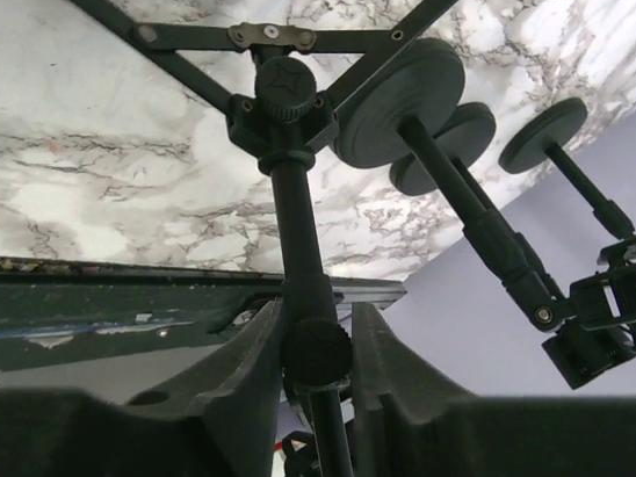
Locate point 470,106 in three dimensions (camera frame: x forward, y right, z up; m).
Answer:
(0.383, 0.130, 0.112)

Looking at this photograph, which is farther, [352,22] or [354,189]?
[354,189]

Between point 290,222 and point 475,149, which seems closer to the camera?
point 290,222

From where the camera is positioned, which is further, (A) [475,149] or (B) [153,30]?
(A) [475,149]

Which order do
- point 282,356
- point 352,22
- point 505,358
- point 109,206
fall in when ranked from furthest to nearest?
1. point 505,358
2. point 109,206
3. point 352,22
4. point 282,356

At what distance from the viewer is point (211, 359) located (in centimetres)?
9.4

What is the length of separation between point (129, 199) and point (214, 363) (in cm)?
22.2

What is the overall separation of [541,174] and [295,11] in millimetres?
562

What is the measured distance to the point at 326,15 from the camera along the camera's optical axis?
0.24m

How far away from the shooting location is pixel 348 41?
18.1 cm

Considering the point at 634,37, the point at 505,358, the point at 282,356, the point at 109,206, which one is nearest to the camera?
the point at 282,356

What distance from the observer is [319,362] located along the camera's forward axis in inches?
4.99

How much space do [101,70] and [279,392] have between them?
0.17 metres

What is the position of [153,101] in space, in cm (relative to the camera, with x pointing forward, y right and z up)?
(23.4, -8.2, 6.9)

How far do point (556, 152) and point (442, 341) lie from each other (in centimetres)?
40.2

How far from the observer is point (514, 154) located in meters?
0.51

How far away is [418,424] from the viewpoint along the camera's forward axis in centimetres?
4.2

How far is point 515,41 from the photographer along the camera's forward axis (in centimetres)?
34.1

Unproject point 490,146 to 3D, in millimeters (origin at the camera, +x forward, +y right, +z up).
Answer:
(486, 187, 99)

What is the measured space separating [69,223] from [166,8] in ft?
0.48

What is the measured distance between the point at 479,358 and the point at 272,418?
719mm

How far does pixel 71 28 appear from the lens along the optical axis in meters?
0.19

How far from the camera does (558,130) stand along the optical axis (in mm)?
500
